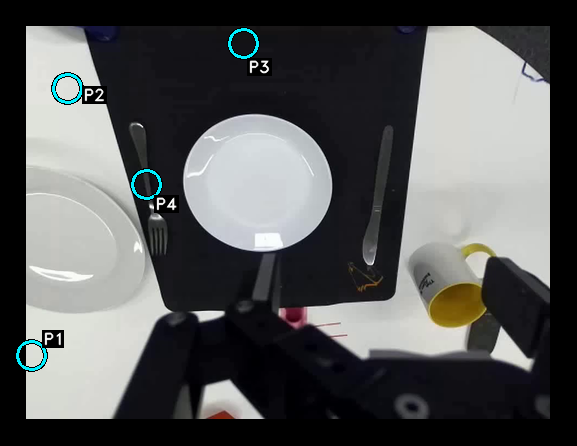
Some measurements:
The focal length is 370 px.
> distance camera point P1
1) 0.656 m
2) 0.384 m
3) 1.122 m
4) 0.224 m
1
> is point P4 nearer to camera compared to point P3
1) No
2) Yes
1
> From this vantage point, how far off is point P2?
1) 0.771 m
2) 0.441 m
2
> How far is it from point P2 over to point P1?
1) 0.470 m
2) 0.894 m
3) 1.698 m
1
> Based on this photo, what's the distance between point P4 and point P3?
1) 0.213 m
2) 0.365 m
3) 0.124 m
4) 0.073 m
1
